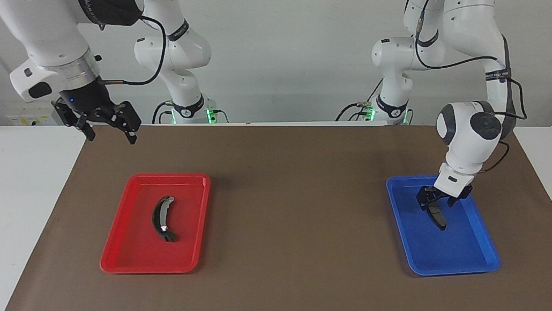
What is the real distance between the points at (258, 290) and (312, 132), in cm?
61.3
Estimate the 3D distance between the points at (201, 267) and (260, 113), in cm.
128.8
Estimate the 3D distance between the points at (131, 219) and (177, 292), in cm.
28.3
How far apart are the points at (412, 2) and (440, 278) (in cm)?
81.6
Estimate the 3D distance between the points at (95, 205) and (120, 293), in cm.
31.2
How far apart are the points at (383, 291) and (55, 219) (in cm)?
98.3
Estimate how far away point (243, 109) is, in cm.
197.7
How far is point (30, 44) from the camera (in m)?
0.487
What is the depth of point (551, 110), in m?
2.101
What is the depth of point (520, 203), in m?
1.065
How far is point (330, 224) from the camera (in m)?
1.004
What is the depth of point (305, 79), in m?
1.836
